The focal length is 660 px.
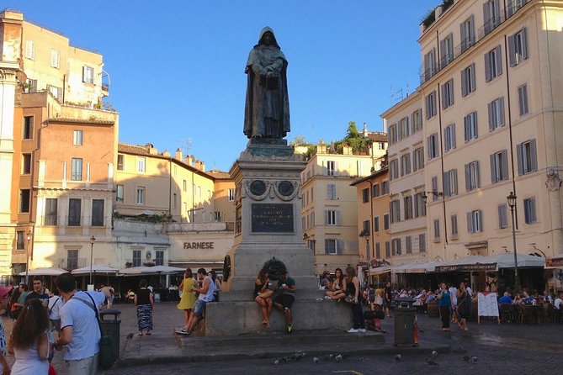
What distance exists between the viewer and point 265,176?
14.7 metres

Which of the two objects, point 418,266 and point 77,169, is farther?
point 77,169

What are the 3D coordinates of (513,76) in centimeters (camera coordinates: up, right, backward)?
(575, 1206, -3444)

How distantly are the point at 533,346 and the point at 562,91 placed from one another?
65.7 ft

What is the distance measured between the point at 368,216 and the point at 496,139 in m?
24.2

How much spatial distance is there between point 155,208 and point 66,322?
2242 inches

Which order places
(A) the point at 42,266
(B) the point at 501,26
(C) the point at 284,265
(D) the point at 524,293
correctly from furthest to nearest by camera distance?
(A) the point at 42,266 → (B) the point at 501,26 → (D) the point at 524,293 → (C) the point at 284,265

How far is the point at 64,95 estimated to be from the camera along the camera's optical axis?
59.5 meters

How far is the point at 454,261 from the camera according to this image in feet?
105

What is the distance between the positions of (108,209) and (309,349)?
42.3 metres

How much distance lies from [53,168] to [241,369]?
4468cm

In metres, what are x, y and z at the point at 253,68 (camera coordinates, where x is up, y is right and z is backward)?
(2.80, -0.65, -15.61)

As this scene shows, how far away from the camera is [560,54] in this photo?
106ft

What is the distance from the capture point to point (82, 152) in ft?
173

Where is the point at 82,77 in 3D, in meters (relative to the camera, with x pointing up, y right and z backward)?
(10.29, -18.61, -62.16)

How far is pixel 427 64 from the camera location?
151 ft

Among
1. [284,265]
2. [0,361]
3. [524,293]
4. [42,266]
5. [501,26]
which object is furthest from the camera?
[42,266]

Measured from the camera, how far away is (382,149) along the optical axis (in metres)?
71.8

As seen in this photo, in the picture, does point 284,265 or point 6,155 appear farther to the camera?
point 6,155

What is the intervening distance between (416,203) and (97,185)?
24.8 meters

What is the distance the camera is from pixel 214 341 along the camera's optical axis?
42.0ft

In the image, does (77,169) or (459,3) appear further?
(77,169)

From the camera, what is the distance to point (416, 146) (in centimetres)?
4716
